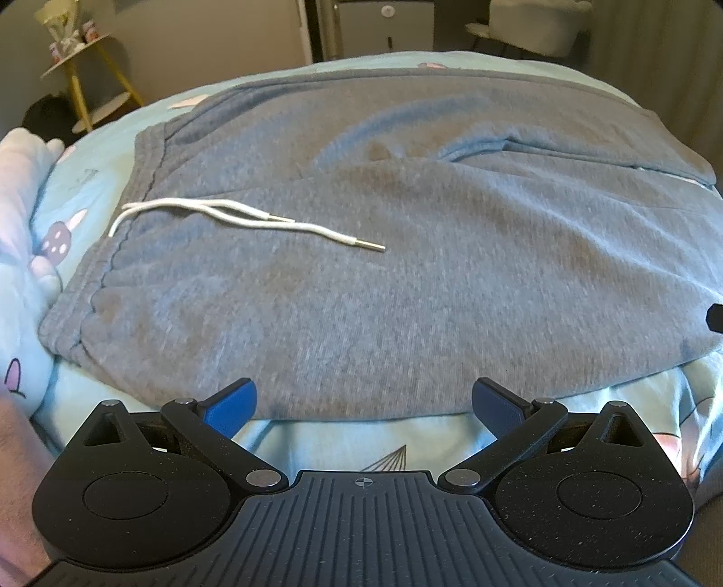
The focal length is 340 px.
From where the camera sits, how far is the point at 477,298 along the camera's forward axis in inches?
8.49

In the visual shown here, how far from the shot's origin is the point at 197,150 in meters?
0.339

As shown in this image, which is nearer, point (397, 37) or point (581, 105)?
point (581, 105)

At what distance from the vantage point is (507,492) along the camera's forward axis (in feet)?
0.180

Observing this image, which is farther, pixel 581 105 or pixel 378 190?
pixel 581 105

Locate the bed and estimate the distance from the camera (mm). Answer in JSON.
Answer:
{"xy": [343, 444], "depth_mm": 176}

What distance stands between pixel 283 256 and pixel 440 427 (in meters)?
0.158

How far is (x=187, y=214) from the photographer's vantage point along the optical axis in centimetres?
27.2

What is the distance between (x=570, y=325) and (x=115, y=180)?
51.4cm

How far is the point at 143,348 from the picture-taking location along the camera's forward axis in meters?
0.198

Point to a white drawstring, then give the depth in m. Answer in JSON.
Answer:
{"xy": [235, 219], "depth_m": 0.257}

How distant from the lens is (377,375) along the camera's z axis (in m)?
0.191

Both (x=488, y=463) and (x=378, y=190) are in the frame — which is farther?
(x=378, y=190)

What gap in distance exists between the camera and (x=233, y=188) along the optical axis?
0.290 meters

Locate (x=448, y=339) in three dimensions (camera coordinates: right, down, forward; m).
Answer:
(0.050, 0.023, 0.202)

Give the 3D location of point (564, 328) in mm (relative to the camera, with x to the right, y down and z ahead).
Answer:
(132, 18, 200)

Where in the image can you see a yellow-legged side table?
(77, 95)

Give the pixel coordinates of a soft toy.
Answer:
(22, 216)

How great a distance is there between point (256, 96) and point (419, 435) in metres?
0.467

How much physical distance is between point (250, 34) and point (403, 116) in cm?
149.3

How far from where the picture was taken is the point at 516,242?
0.240m
